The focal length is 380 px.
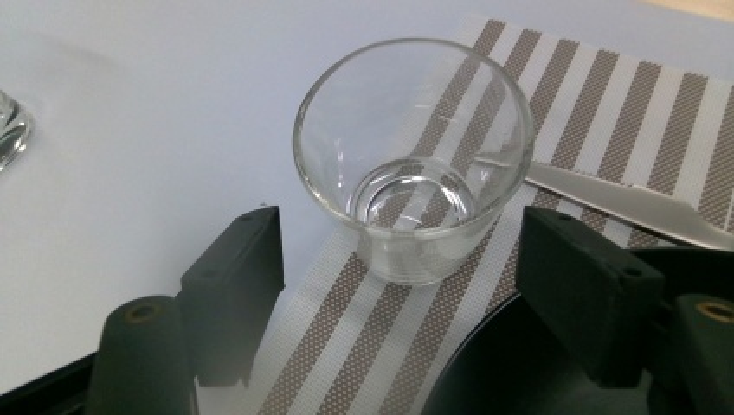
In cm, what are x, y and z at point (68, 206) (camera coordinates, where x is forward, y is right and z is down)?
(22.5, -17.9, 0.0)

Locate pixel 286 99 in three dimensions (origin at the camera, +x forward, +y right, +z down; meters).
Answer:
(0.236, -0.050, -0.068)

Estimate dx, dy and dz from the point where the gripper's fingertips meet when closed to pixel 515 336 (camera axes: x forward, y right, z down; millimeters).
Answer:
(34, 49, 44)

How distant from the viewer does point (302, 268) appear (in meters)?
0.19

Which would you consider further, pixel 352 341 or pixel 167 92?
pixel 167 92

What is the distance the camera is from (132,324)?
0.208 feet

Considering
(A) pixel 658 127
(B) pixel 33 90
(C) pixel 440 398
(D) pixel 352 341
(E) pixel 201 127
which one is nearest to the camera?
(C) pixel 440 398

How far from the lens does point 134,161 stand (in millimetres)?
232

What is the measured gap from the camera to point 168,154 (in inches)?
9.07

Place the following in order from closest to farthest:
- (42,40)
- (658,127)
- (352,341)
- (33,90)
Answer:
(352,341) < (658,127) < (33,90) < (42,40)

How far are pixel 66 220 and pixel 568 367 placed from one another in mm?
275

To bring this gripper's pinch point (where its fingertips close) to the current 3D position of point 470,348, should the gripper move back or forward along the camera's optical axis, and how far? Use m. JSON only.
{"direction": "forward", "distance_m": 0.028}

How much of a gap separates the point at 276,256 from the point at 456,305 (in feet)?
0.34

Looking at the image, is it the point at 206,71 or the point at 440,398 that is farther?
the point at 206,71

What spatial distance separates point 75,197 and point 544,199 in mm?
269

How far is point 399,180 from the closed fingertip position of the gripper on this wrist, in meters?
0.09

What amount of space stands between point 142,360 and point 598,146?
0.713 feet

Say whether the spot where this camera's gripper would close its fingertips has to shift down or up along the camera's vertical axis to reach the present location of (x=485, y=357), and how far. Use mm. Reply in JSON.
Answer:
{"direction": "down", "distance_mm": 51}

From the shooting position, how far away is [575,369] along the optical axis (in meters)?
0.15

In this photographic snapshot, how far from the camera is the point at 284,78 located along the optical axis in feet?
0.80

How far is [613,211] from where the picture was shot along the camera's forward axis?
7.09 inches

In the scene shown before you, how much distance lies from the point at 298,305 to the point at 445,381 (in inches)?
3.11

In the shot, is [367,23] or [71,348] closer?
[71,348]

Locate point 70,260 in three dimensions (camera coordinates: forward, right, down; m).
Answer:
(0.210, -0.166, 0.030)

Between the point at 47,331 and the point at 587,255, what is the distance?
0.25 meters

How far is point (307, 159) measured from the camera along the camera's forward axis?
0.12 metres

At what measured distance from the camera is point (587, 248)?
0.08 m
